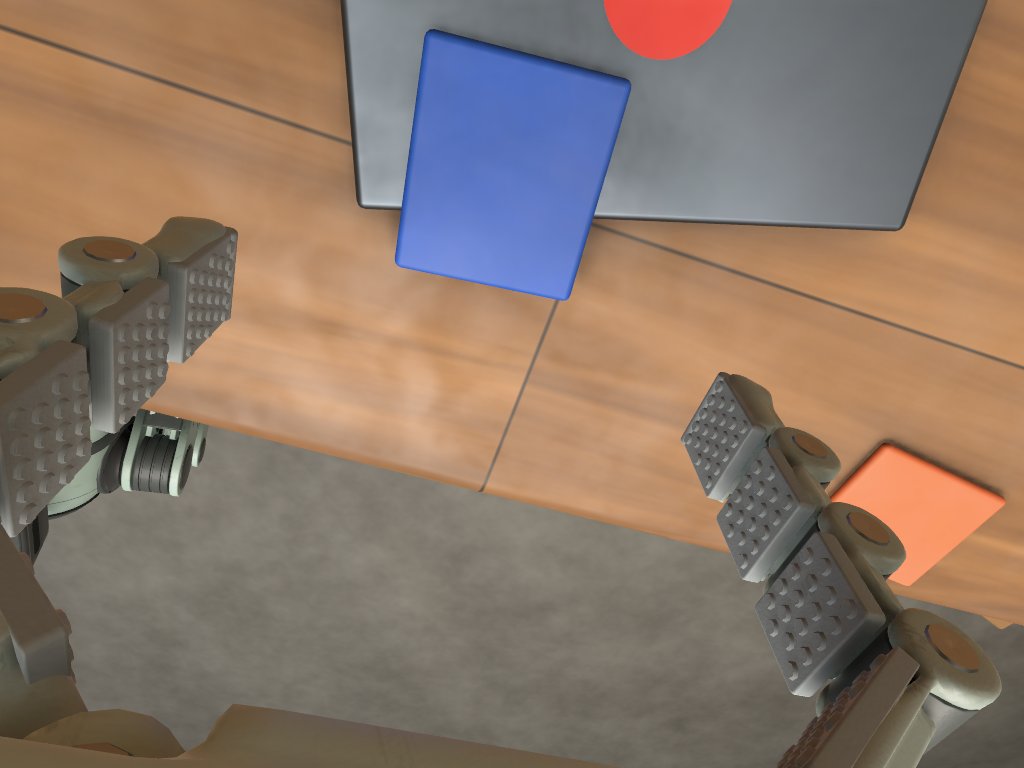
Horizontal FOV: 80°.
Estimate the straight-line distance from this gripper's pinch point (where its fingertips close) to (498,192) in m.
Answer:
0.063

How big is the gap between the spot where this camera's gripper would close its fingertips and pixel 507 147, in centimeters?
6.9

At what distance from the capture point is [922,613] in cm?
9.5

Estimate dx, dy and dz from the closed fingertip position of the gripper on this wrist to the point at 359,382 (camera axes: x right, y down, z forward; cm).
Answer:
(-5.2, 0.9, 8.8)

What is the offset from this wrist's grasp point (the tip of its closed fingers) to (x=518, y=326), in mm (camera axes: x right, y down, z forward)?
(10, -11, 77)

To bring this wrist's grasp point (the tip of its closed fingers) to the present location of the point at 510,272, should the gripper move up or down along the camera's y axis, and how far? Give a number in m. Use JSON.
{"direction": "up", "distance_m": 0.027}

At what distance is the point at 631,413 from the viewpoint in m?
0.246

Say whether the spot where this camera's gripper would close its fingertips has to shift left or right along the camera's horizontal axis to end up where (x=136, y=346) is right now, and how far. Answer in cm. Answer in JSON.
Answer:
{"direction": "left", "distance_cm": 5.5}

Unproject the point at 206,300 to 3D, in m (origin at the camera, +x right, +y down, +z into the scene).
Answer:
(-0.063, -0.017, 0.127)

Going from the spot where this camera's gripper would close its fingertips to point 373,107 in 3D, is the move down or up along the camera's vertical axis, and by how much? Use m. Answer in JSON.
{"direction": "up", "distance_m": 0.072}

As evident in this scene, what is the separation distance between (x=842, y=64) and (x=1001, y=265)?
3.96 inches

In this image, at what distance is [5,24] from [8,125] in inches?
1.13

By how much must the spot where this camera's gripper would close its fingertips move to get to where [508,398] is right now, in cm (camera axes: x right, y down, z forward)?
(0.6, 1.6, 9.3)

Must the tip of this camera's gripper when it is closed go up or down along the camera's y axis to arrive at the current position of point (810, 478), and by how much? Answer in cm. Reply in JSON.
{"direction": "down", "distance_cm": 2.8}

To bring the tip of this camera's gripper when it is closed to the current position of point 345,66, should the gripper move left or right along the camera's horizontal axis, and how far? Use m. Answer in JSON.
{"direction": "left", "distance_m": 0.041}

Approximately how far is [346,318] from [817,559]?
17.2cm

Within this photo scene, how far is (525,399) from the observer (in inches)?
9.54

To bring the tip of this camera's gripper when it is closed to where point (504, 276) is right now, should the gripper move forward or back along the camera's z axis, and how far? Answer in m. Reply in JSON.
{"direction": "forward", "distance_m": 0.054}

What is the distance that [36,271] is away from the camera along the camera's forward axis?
8.41 inches

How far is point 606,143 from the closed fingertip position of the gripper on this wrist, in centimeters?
7.8
